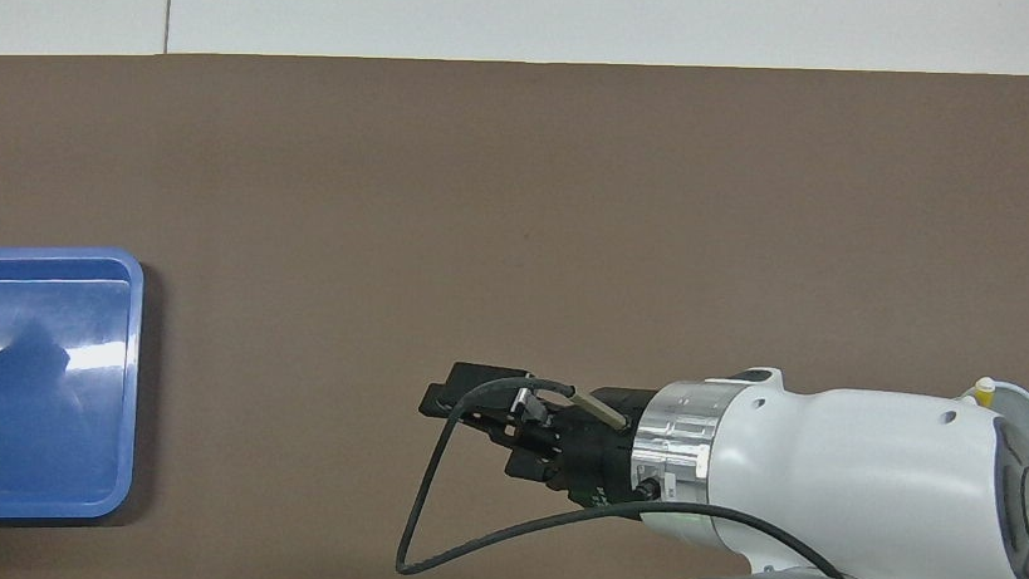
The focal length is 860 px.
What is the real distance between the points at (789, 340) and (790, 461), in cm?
53.1
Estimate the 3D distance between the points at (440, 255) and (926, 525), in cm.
63.6
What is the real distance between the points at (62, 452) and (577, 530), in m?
0.52
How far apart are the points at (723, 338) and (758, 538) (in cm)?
50.5
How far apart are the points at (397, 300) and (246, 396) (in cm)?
18.3
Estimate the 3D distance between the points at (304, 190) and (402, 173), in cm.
10.5
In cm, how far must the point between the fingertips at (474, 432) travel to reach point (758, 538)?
24.1
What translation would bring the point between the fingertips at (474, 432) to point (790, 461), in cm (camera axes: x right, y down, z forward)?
15.7, 0.4, -20.8
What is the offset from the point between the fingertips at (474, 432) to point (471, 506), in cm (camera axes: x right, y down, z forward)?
-1.8, 8.5, 26.1
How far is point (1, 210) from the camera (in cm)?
89.9
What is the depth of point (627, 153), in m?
0.93
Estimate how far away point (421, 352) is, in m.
0.89
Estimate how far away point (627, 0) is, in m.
0.94
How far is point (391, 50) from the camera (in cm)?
93.3
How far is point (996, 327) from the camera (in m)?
0.90
